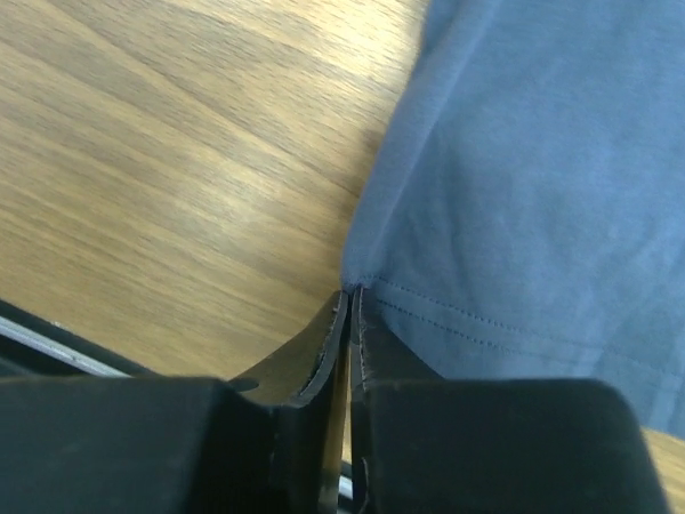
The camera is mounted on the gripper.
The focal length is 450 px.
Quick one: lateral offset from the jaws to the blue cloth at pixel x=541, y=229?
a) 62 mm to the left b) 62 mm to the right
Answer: b
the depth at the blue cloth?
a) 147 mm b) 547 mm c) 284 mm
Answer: a
